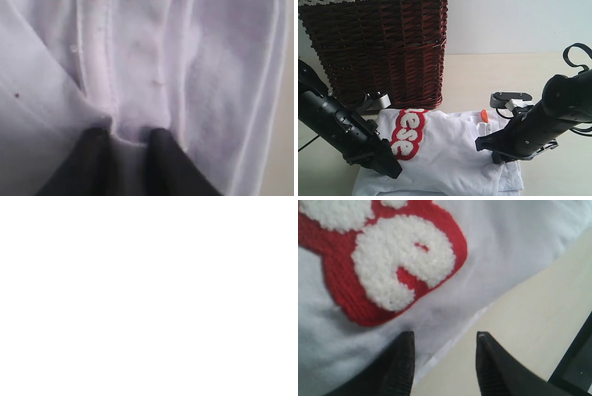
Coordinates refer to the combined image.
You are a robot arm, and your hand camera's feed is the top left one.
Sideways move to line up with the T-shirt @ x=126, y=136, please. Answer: Close to 0.1 centimetres right.
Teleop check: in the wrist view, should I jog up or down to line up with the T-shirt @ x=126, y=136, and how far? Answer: Move 1.2 centimetres up.
